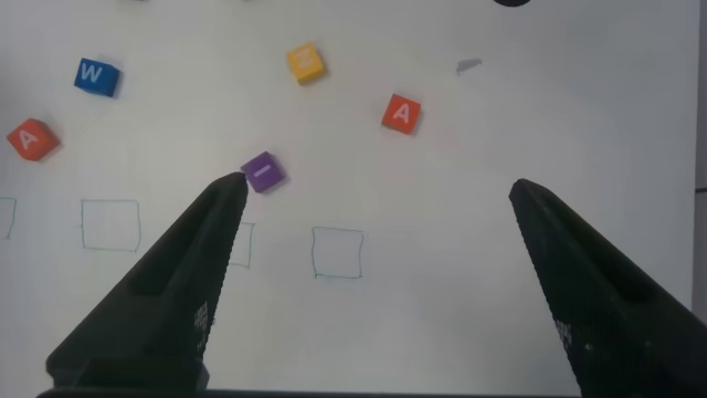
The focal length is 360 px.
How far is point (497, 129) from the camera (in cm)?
36.6
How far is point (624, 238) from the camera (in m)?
0.362
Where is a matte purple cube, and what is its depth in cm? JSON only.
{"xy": [261, 170], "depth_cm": 34.5}
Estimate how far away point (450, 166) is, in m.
0.364
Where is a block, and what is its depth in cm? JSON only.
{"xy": [33, 139], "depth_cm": 34.3}
